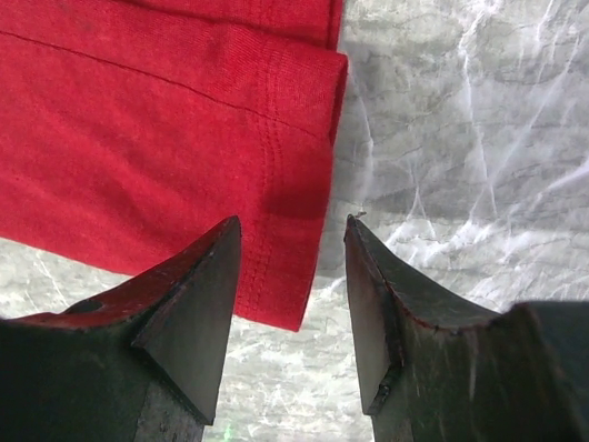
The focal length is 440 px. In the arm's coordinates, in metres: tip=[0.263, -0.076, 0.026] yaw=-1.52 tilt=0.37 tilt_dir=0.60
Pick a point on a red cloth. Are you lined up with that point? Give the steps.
Red cloth: at (143, 72)
Spot straight below the gripper: (298, 207)
Offset right in the image: about -0.051 m
Offset up in the image: about 0.048 m
Image right, in the arm's axes = (cos(yaw), sin(yaw)) = (cos(-1.52), sin(-1.52)) = (0.051, -0.999)
Image up, in the arm's axes = (-sin(yaw), cos(yaw)) = (0.999, 0.051)
Move = offset right * image right + offset up * image up = -0.051 * (0.051, -0.999) + 0.048 * (0.999, 0.051) = (0.045, 0.053) m
Goal = tip + move = (0.263, -0.076) + (0.045, 0.053) = (0.308, -0.023) m
Length of the move = sqrt(0.045^2 + 0.053^2) = 0.070 m
Lined up (within 0.02 m)? 0.070 >= 0.02, so no
